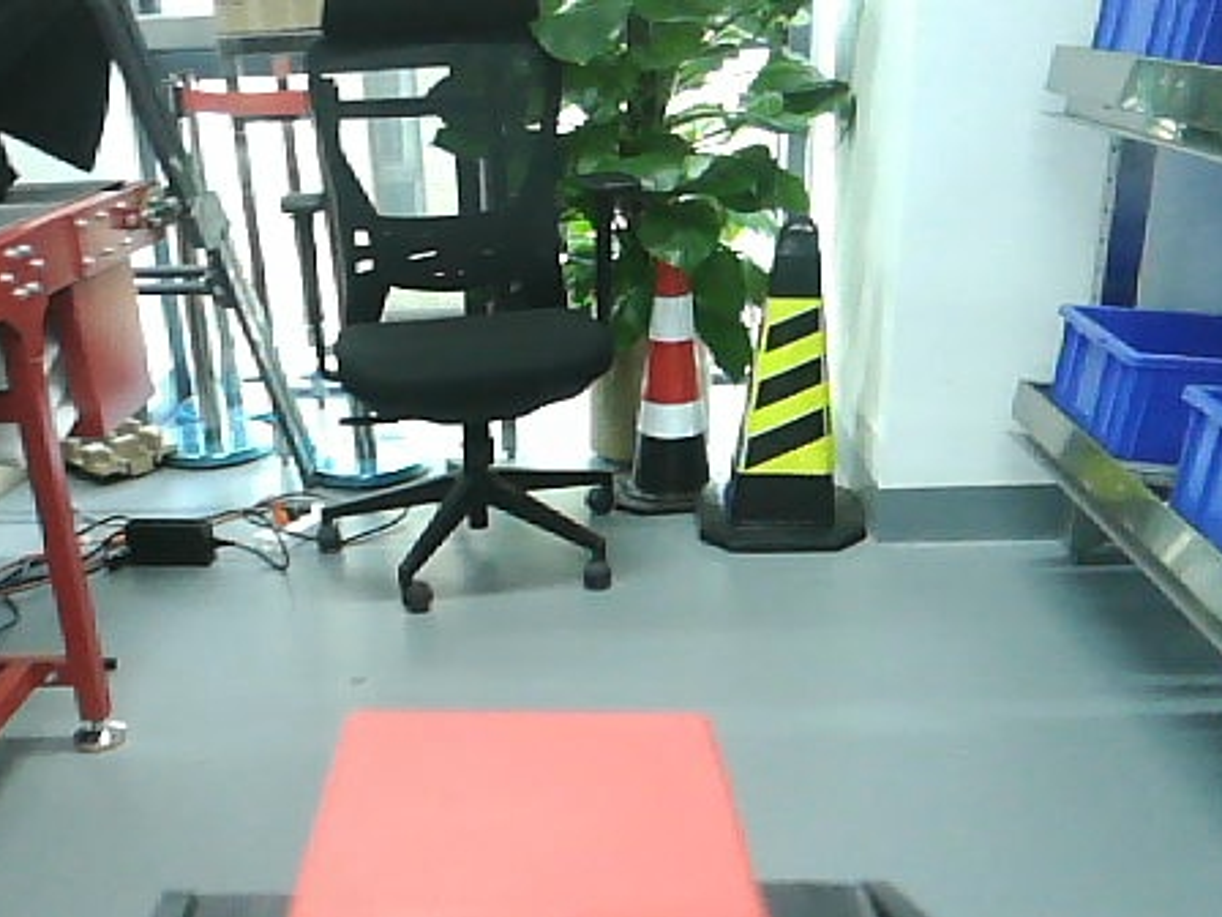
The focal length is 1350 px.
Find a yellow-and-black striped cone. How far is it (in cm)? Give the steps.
Location: (778, 503)
Opposite edges: (781, 233), (781, 549)
Apparent size = 549 - 233 = 316 px
Real size ≈ 61.1 cm
Distance = focal length · real size / apparent size = 1350 · 61.1 / 316 = 261.0 cm
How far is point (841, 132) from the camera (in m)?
2.971
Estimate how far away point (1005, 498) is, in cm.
263.8
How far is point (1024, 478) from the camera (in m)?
2.614
